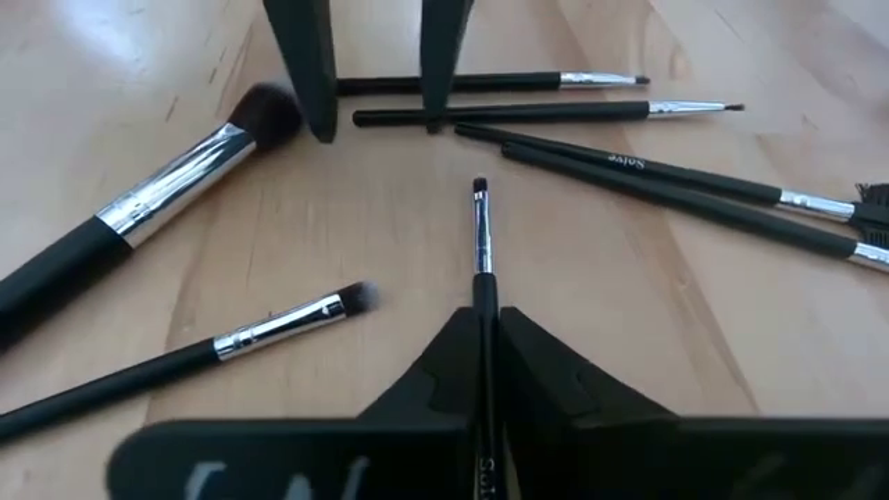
### Depth estimate for the thin brush at pixel x=838, y=247, please. I need it in cm.
9.9 centimetres

### Could you tell me how long the silver ferrule at pixel x=161, y=195 is in the real world? I need it in cm.
3.6 centimetres

### Estimate the camera's range to the silver ferrule at pixel x=161, y=195. I need it in cm.
10.1 centimetres

### Depth reading at the makeup brush at pixel x=90, y=250? I need it in cm.
9.3 centimetres

